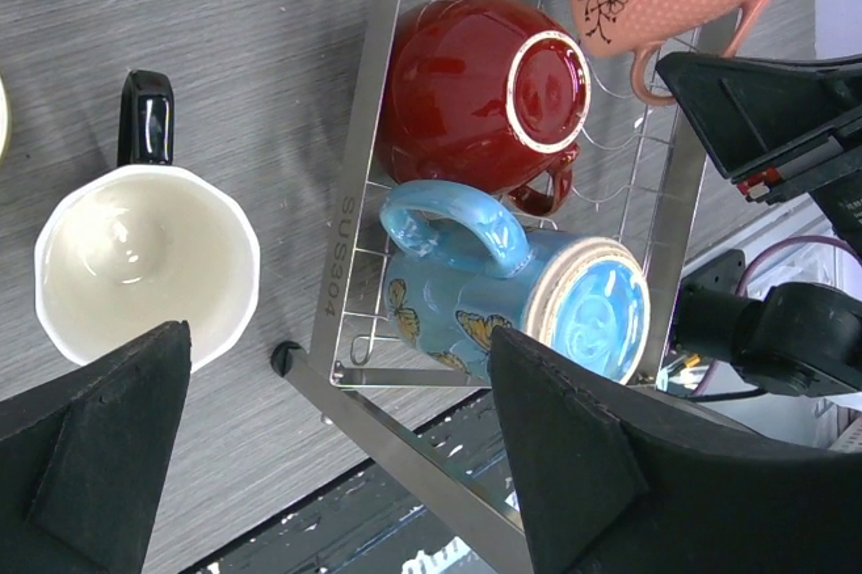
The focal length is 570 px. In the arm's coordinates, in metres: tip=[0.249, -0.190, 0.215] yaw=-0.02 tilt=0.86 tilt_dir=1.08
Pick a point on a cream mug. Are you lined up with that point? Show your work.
Cream mug: at (148, 243)
Spot straight below the gripper: (234, 281)
Offset right in the picture ≈ -0.020 m
Offset up in the picture ≈ 0.010 m
Picture right, in the arm's axes = (cos(yaw), sin(yaw)) = (cos(-0.02), sin(-0.02)) = (1.000, -0.020)
Picture up, in the arm's axes = (-sin(yaw), cos(yaw)) = (0.020, 1.000)
Move = offset right · picture right + offset up · picture up = -0.020 · (1.000, -0.020) + 0.010 · (0.020, 1.000) = (-0.020, 0.010) m
New position = tip + move = (0.249, -0.190) + (-0.020, 0.010) = (0.229, -0.180) m
Length of the move = √((-0.020)² + 0.010²) = 0.022 m
Lined up (within 0.02 m)? 0.022 ≥ 0.02, so no
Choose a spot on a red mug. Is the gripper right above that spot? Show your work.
Red mug: at (488, 81)
Spot straight below the gripper: (234, 281)
Offset right in the picture ≈ 0.114 m
Offset up in the picture ≈ 0.085 m
Picture right, in the arm's axes = (cos(yaw), sin(yaw)) = (cos(-0.02), sin(-0.02)) = (1.000, -0.020)
Picture up, in the arm's axes = (-sin(yaw), cos(yaw)) = (0.020, 1.000)
Move = offset right · picture right + offset up · picture up = 0.114 · (1.000, -0.020) + 0.085 · (0.020, 1.000) = (0.116, 0.083) m
New position = tip + move = (0.249, -0.190) + (0.116, 0.083) = (0.365, -0.107) m
Length of the move = √(0.116² + 0.083²) = 0.143 m
Lined up (within 0.02 m)? 0.143 ≥ 0.02, so no
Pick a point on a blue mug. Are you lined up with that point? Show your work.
Blue mug: at (484, 275)
Spot straight below the gripper: (234, 281)
Offset right in the picture ≈ 0.113 m
Offset up in the picture ≈ -0.003 m
Picture right, in the arm's axes = (cos(yaw), sin(yaw)) = (cos(-0.02), sin(-0.02)) = (1.000, -0.020)
Picture up, in the arm's axes = (-sin(yaw), cos(yaw)) = (0.020, 1.000)
Move = offset right · picture right + offset up · picture up = 0.113 · (1.000, -0.020) + (-0.003) · (0.020, 1.000) = (0.113, -0.005) m
New position = tip + move = (0.249, -0.190) + (0.113, -0.005) = (0.362, -0.195) m
Length of the move = √(0.113² + (-0.005)²) = 0.113 m
Lined up (within 0.02 m)? 0.113 ≥ 0.02, so no
